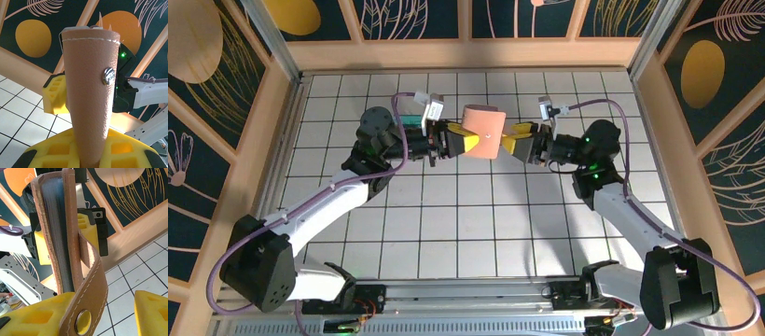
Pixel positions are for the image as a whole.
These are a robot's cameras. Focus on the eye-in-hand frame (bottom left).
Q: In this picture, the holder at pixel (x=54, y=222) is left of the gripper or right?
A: Left.
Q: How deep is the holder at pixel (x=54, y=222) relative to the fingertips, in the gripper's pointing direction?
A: 1.7 centimeters.
